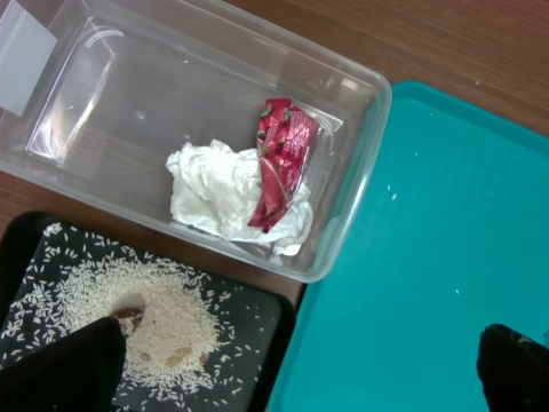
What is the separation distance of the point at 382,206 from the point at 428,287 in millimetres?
103

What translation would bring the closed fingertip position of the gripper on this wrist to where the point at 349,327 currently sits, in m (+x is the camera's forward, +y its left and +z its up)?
(0.294, -0.073, -0.095)

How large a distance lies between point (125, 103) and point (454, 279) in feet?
1.312

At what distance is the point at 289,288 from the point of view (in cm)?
39.0

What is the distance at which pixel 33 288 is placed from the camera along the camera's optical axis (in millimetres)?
372

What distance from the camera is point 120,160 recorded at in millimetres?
387

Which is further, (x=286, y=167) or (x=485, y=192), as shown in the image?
(x=485, y=192)

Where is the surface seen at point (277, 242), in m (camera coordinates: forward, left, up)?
(0.365, -0.003, -0.035)

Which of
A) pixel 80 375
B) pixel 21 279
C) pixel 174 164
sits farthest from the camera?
pixel 21 279

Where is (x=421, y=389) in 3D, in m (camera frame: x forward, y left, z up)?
(0.389, -0.160, -0.199)

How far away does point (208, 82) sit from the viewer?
0.396 metres

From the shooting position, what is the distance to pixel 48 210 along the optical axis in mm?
382

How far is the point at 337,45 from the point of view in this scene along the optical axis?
415mm

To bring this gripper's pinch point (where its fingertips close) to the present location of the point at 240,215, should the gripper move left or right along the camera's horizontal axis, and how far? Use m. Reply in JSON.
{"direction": "left", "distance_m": 0.037}

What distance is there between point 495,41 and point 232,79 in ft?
1.048

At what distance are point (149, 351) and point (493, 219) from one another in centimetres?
39.7

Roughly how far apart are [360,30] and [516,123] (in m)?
0.209

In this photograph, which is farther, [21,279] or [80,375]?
[21,279]

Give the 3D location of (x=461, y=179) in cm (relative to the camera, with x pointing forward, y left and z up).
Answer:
(40.8, -21.4, 3.1)

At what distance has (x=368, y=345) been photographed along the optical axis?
15.32 inches

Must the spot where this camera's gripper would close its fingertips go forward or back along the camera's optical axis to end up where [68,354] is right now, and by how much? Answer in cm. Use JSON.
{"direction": "back", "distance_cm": 1.8}

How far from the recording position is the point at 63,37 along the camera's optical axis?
37.4 cm

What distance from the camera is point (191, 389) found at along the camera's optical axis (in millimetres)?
375

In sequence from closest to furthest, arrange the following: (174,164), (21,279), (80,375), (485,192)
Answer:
(80,375) < (174,164) < (21,279) < (485,192)

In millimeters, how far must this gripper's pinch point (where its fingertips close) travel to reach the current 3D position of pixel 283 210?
248

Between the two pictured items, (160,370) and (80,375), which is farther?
(160,370)

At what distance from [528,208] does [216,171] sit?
359mm
